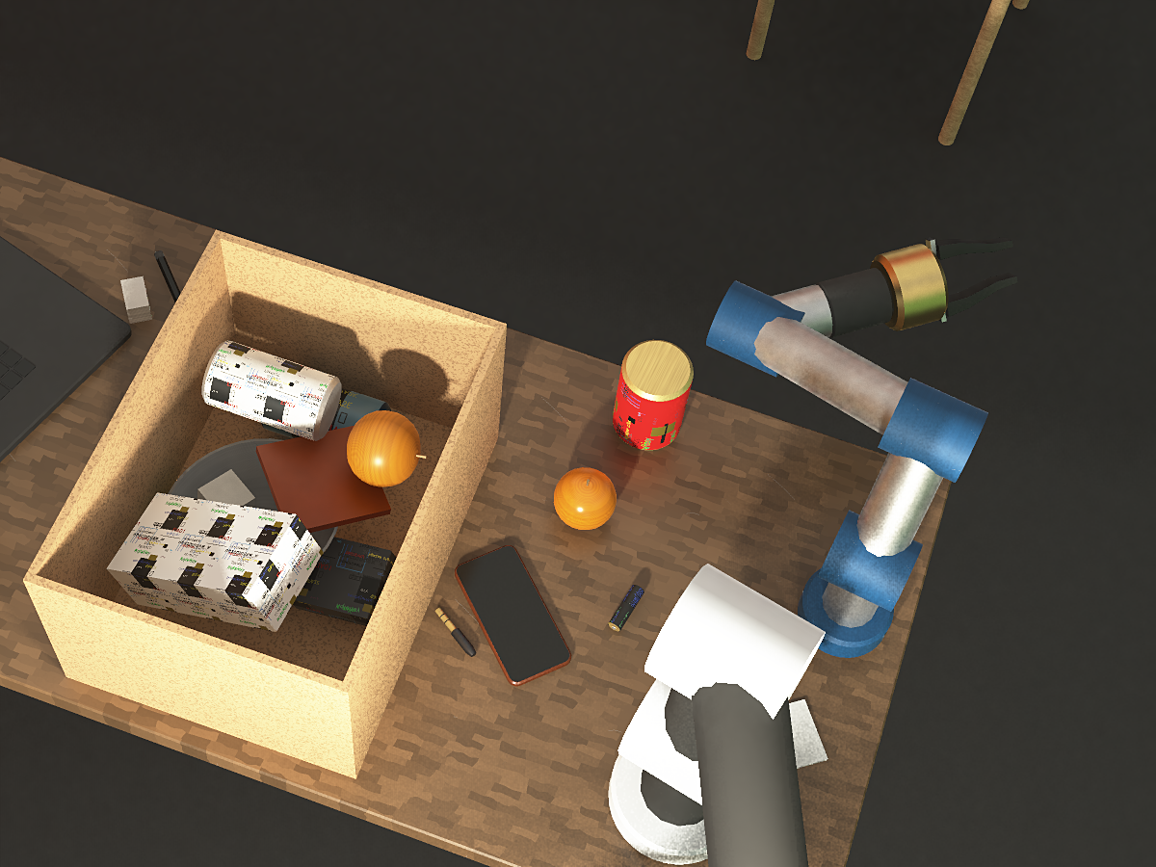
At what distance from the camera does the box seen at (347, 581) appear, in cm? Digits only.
175
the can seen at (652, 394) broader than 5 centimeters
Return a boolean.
True
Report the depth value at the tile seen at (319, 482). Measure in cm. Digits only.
173
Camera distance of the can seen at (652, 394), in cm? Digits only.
181
